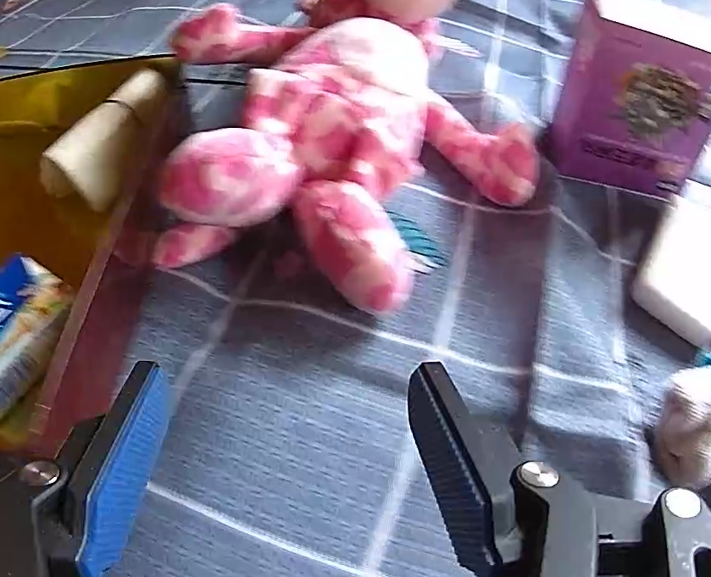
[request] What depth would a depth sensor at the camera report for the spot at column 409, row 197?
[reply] 296 mm
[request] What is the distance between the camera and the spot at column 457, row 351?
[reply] 236 mm
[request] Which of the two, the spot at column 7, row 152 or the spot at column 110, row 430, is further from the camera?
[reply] the spot at column 7, row 152
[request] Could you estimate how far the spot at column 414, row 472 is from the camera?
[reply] 199 mm
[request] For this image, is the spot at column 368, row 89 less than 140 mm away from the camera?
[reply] nope
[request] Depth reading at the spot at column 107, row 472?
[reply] 77 mm
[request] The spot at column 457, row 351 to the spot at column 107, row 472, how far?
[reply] 182 mm
